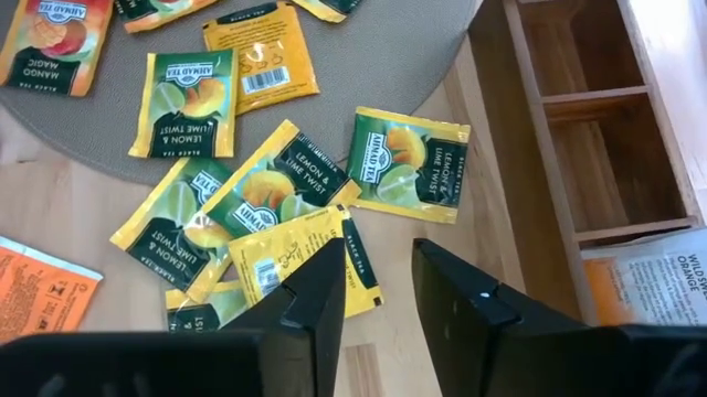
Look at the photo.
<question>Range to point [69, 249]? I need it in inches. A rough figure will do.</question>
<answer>That's 8 inches.</answer>
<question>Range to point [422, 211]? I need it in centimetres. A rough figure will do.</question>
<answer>About 23 centimetres.</answer>
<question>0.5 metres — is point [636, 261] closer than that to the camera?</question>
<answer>yes</answer>
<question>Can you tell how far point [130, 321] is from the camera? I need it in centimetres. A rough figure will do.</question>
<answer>21 centimetres from the camera.</answer>
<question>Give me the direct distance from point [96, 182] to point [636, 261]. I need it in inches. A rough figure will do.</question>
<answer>The distance is about 12 inches.</answer>
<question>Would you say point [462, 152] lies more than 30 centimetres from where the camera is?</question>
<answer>no</answer>
